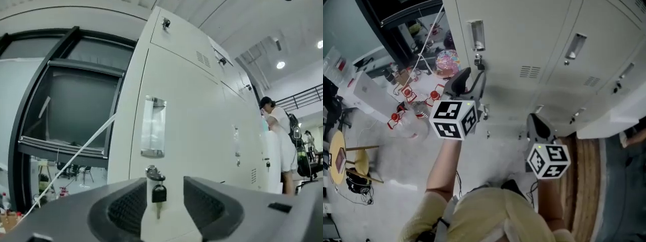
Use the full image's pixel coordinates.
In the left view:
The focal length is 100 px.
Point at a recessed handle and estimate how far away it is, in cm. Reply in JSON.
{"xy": [153, 126], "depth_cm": 17.1}
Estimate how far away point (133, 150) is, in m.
0.15
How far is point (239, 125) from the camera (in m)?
0.34
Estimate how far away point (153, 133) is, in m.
0.17
